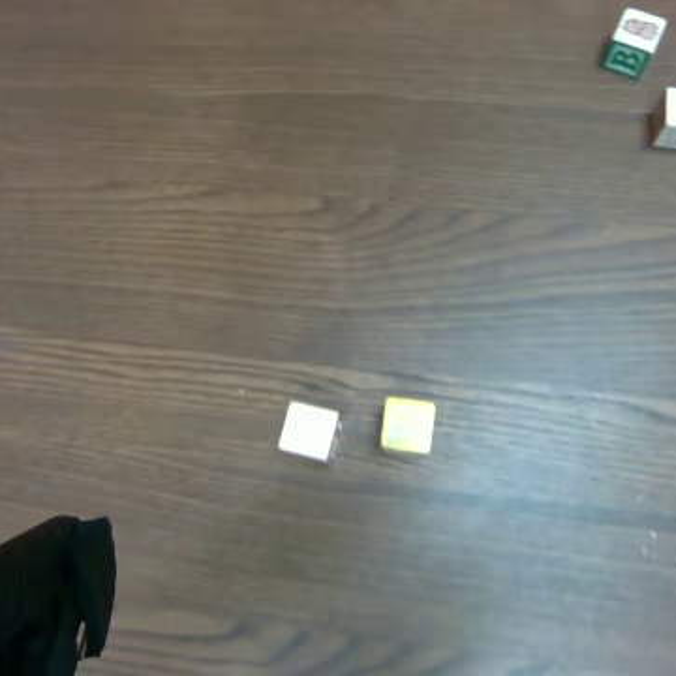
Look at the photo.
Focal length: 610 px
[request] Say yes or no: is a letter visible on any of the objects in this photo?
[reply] Yes, a letter B
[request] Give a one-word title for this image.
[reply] Blocks
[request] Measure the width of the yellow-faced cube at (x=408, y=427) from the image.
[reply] 3.1cm
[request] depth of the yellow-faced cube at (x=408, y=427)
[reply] 36.2cm
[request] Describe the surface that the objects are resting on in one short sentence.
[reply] They are on a dark brown surface with a wood grain.
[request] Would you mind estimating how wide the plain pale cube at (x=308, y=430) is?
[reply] 3.5cm
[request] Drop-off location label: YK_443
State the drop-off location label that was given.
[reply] YK_443
